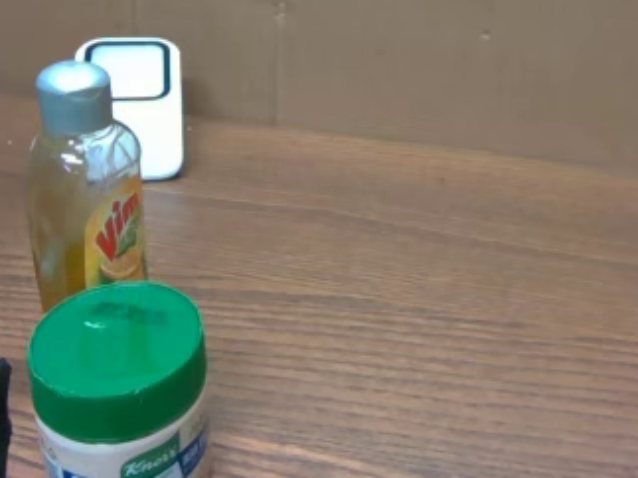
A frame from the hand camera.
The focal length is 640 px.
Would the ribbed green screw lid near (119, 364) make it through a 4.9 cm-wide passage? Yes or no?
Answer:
no
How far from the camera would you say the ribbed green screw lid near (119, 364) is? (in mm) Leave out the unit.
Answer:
235
